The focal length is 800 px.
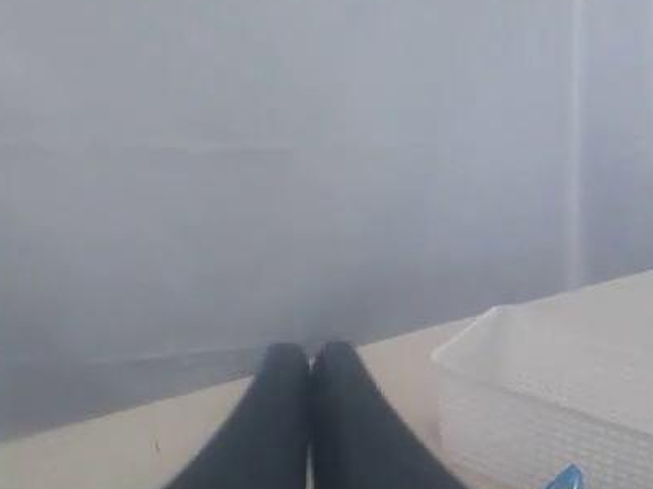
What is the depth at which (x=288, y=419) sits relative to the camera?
9.1 centimetres

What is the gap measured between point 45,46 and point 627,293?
2.542ft

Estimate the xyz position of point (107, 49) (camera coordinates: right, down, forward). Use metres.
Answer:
(-0.225, -0.200, 0.818)

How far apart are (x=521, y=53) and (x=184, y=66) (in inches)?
19.18

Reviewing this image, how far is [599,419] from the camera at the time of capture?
572mm

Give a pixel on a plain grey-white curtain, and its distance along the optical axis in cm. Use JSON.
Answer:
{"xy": [125, 92], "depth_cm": 83.8}

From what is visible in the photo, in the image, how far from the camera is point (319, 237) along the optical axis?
100.4 centimetres

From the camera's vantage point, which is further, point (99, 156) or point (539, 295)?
point (539, 295)

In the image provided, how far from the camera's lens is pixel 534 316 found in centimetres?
78.3

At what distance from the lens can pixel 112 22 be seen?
32.03 inches

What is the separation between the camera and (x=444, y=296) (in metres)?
1.14

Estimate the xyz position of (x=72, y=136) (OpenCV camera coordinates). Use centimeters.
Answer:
(-26.1, -11.1, 82.3)

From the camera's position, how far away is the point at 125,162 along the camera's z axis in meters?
0.86

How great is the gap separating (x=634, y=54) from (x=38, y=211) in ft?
2.93

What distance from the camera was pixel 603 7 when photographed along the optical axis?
1156 millimetres

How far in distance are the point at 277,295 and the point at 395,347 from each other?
0.17 m

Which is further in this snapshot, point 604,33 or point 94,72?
point 604,33

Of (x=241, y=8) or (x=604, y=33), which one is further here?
(x=604, y=33)
